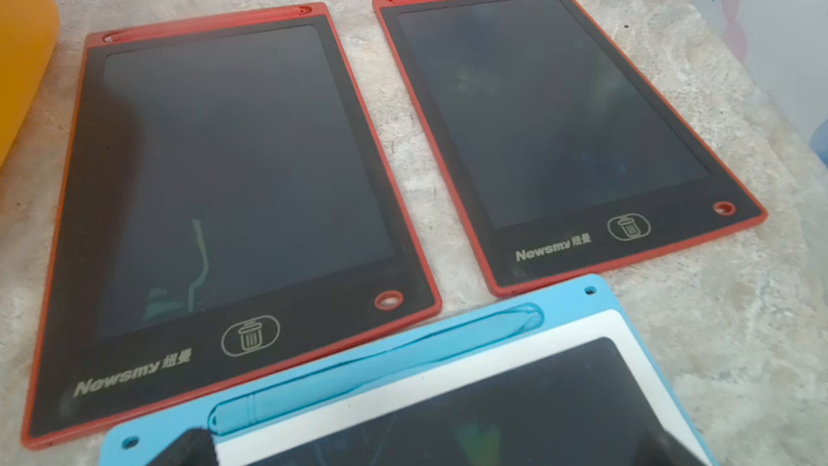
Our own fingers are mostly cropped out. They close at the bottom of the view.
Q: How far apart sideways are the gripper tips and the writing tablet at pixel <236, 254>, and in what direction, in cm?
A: 8.3 cm to the left
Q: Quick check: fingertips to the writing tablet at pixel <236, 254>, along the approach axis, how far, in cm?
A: 9.3 cm
